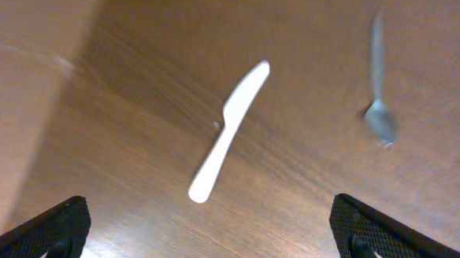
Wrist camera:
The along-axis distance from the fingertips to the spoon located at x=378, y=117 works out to sixteen centimetres.
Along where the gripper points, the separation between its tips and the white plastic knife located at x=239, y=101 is nineteen centimetres.
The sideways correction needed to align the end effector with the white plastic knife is three centimetres to the right.
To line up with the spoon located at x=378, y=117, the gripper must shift right.
